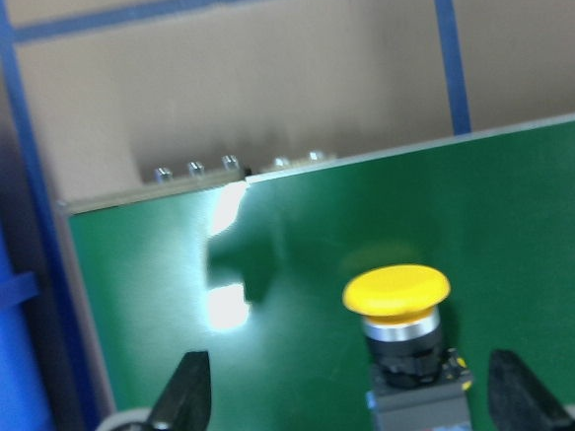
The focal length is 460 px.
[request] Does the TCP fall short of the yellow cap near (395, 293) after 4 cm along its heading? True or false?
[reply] False.
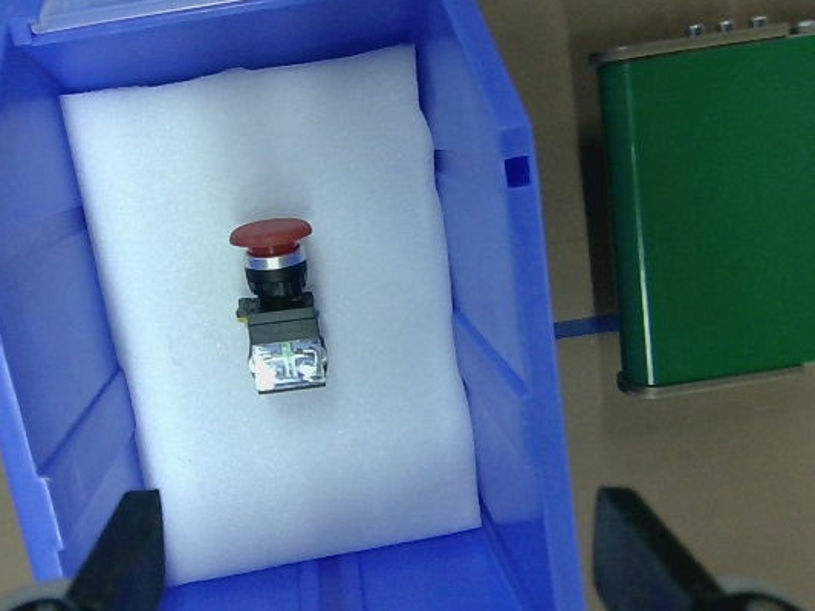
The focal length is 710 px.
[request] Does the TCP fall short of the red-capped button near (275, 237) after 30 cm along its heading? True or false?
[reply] False.
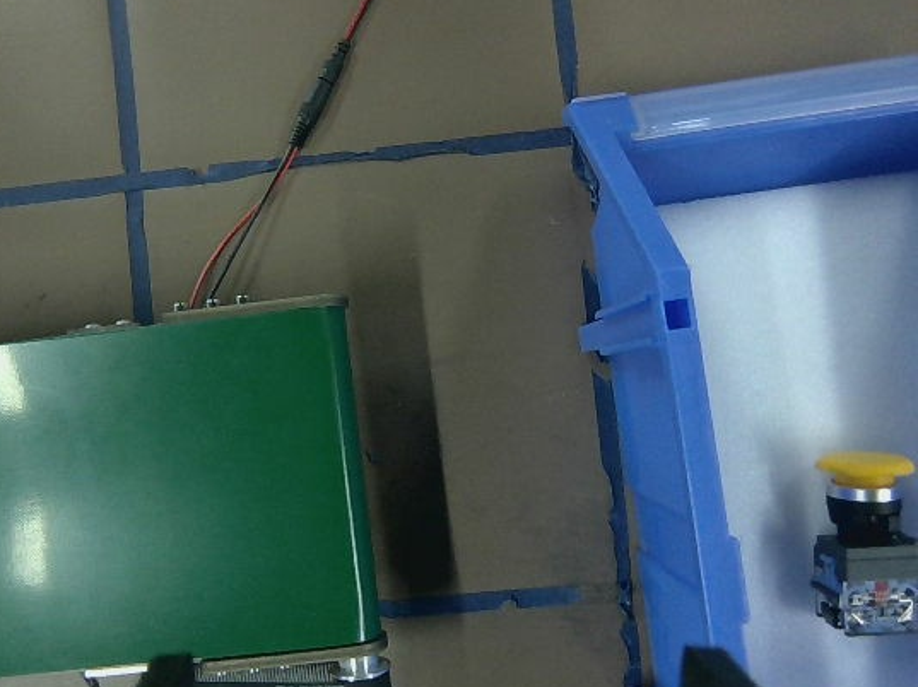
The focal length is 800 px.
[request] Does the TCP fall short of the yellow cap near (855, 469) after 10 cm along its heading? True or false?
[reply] True.
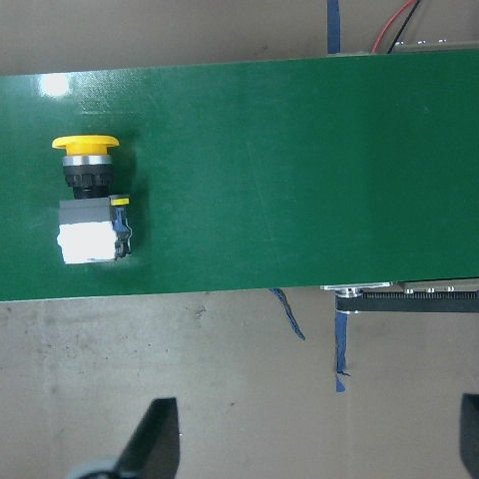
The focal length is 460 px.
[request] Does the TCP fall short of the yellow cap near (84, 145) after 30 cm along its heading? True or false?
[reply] False.
